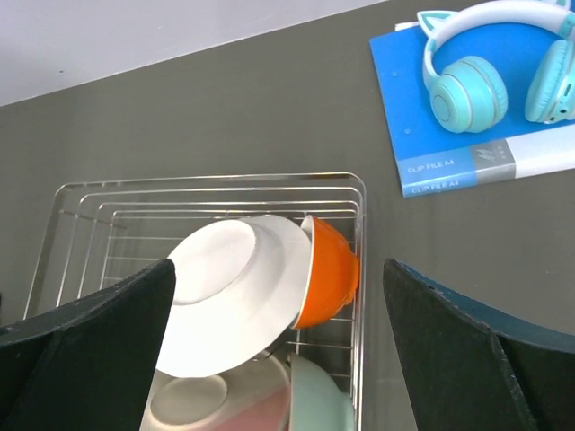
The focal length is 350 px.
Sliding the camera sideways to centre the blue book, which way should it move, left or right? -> right
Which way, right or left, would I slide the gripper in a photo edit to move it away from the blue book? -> left
